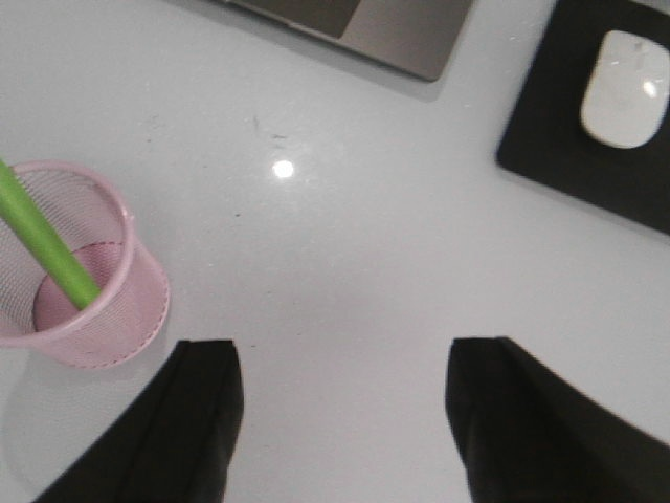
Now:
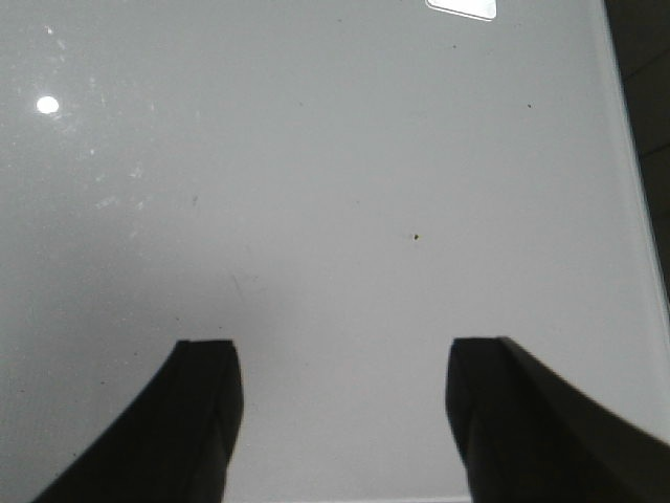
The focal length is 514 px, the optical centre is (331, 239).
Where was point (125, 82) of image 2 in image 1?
hidden
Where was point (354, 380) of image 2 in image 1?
out of view
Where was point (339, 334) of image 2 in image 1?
out of view
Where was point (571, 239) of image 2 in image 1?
out of view
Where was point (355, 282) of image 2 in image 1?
out of view
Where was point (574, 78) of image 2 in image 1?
out of view
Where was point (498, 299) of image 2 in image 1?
out of view
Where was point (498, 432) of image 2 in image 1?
on the gripper
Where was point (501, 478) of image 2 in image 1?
on the gripper
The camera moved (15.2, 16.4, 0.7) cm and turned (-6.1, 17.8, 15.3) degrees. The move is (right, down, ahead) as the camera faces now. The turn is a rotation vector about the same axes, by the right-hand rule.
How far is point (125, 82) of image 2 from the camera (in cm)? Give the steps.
In image 1: hidden, so can't triangulate
Depth by eye ≈ 33.9 cm
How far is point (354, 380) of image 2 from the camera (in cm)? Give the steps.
In image 1: out of view, so can't triangulate
Depth by eye ≈ 31.8 cm
